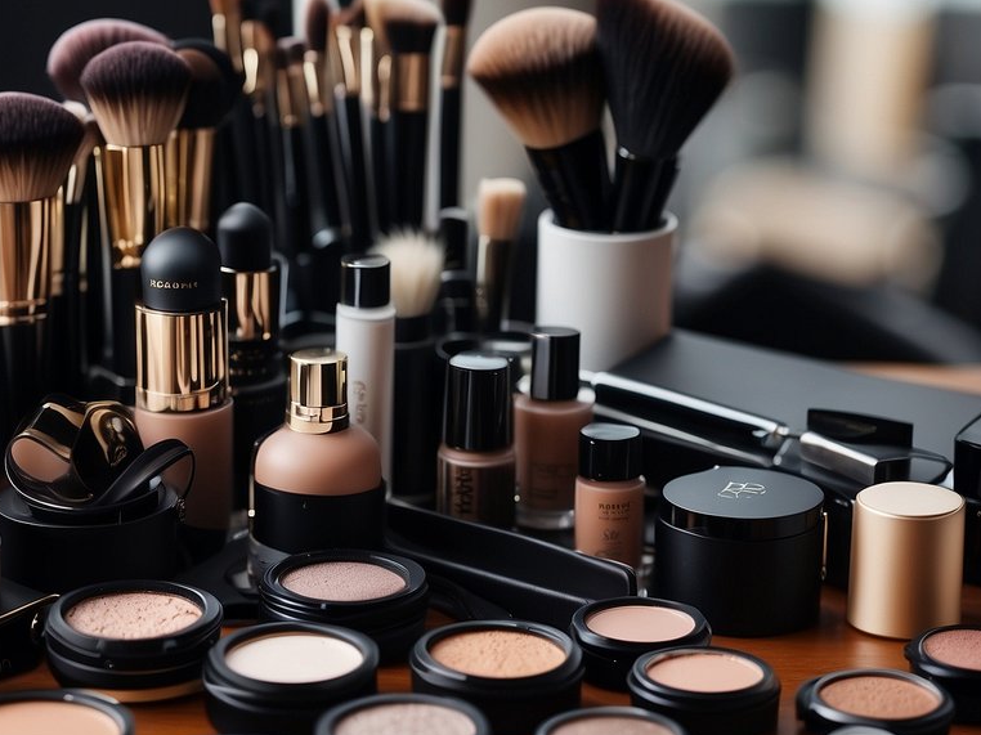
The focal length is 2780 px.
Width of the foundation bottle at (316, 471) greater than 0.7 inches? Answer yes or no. yes
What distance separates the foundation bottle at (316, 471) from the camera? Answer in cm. Its depth is about 87.1 centimeters.
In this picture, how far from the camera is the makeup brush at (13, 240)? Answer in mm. 907 millimeters.
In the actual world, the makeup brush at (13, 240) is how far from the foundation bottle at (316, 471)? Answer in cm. I get 13.0 centimeters.
